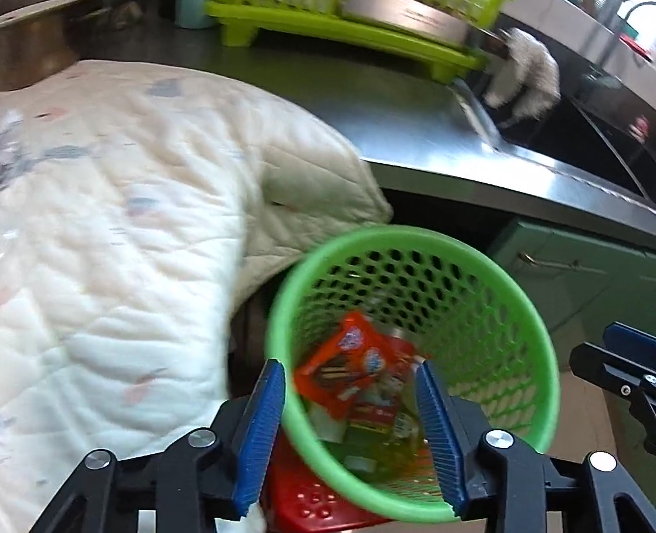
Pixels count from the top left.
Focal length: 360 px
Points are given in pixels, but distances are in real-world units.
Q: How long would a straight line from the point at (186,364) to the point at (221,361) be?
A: 3.0 cm
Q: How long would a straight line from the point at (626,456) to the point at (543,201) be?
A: 127.4 cm
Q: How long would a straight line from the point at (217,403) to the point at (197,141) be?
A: 18.9 cm
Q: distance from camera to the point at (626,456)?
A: 86.5 cm
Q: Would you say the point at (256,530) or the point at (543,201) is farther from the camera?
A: the point at (543,201)
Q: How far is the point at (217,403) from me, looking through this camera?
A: 18.1 cm
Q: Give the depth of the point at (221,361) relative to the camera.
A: 19.8 cm
